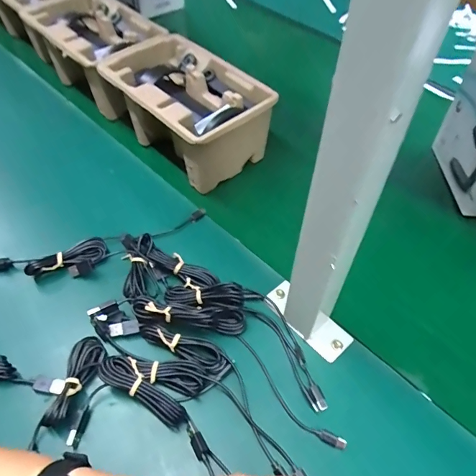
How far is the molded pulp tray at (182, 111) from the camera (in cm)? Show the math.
Opposite edges: (124, 48), (259, 160)
Actual size ≈ 25.7 cm
Size in the image = √((259 − 124)² + (160 − 48)²) = 175 px
Focal length ≈ 410 px
Distance from the camera = focal length × actual size / size in the image = 410 × 25.7 / 175 = 60.2 cm
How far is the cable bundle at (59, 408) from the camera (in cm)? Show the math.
Opposite edges: (97, 337), (30, 450)
Actual size ≈ 12.5 cm
Size in the image = √((97 − 30)² + (450 − 337)²) = 131 px
Distance from the camera = focal length × actual size / size in the image = 410 × 12.5 / 131 = 39.1 cm
